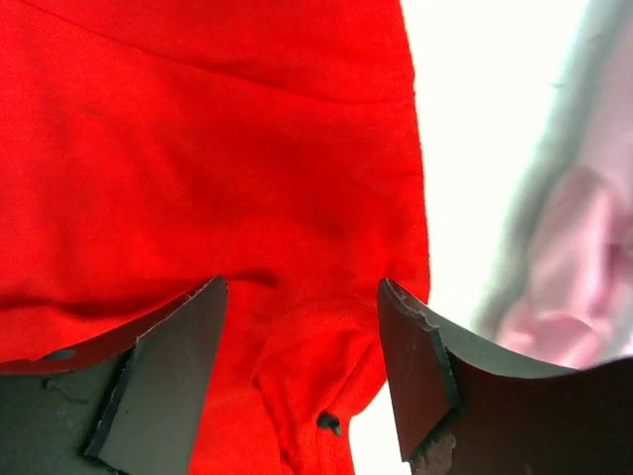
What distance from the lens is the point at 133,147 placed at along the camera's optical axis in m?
0.162

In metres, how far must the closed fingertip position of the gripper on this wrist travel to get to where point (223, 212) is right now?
0.057

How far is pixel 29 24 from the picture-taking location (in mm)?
138

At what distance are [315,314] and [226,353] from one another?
55 mm

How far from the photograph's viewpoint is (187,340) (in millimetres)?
105

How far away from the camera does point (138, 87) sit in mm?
152

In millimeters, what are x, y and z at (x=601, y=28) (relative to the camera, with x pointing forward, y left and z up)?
(156, -116, 88)

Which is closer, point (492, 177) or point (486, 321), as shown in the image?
point (492, 177)

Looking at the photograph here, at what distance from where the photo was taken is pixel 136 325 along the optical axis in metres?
0.095

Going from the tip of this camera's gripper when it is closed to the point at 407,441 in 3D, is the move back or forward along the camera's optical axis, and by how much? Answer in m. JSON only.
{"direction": "back", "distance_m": 0.046}

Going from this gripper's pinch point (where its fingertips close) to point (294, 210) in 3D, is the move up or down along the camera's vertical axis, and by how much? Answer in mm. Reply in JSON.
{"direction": "up", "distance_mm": 32}

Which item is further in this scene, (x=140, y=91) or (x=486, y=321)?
(x=486, y=321)

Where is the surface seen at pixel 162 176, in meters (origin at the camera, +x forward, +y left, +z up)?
(0.169, 0.068, 0.029)

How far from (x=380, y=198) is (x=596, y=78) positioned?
0.103m

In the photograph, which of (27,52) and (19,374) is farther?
(27,52)

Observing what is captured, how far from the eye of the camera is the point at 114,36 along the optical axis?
14.3 cm

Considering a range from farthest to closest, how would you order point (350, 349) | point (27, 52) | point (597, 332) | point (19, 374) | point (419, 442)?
point (350, 349), point (597, 332), point (27, 52), point (419, 442), point (19, 374)

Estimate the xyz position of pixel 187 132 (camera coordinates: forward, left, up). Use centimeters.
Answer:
(16.2, 5.4, 4.7)

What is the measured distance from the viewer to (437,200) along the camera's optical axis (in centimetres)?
18.6

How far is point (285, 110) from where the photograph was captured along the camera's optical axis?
161 millimetres

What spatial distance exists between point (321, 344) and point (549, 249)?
12.5 cm

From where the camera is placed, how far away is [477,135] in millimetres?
173

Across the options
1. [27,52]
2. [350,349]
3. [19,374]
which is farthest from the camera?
[350,349]

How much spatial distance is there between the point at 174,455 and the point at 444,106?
16.1cm

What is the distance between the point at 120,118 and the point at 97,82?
0.015m

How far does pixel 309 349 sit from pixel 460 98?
150mm

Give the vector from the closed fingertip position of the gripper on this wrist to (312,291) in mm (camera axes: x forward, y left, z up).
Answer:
(53, -4, -8)
